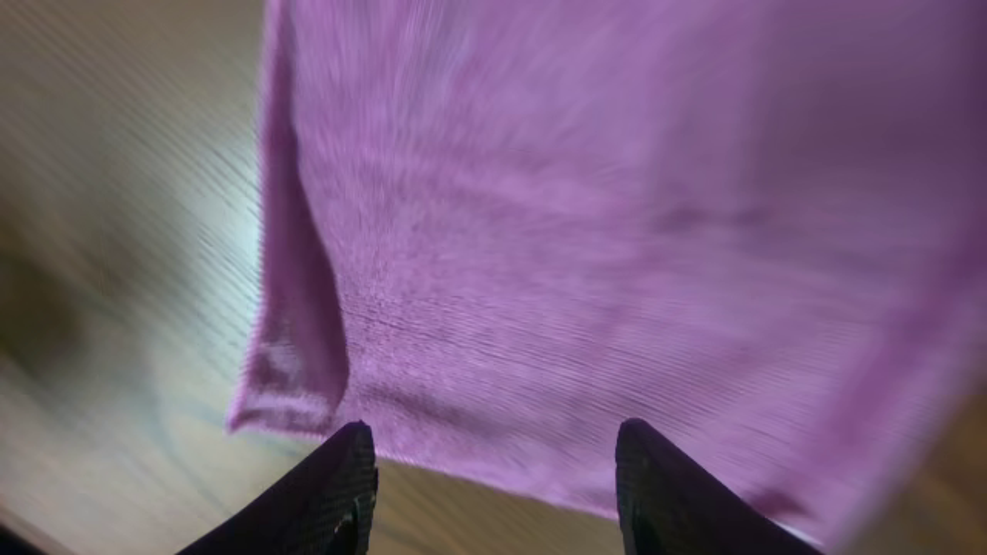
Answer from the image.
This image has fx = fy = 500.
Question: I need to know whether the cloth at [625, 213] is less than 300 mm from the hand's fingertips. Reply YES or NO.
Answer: YES

